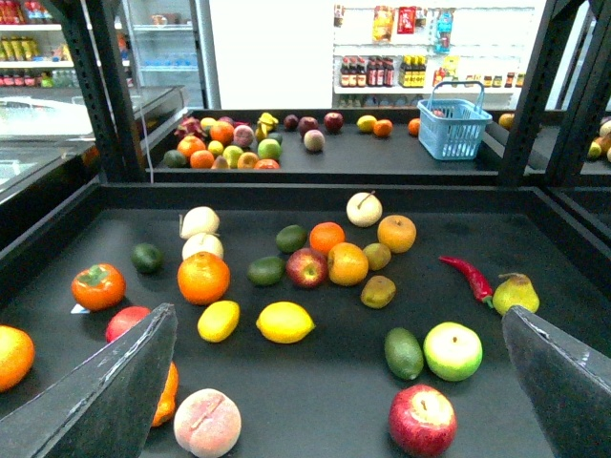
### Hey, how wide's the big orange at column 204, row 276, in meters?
0.094

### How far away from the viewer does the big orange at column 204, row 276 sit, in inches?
27.1

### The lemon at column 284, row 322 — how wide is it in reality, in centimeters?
7.6

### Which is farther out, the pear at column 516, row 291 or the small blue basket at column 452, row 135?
small blue basket

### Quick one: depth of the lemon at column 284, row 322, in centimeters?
62.5

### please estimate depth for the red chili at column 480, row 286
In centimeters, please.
72.8

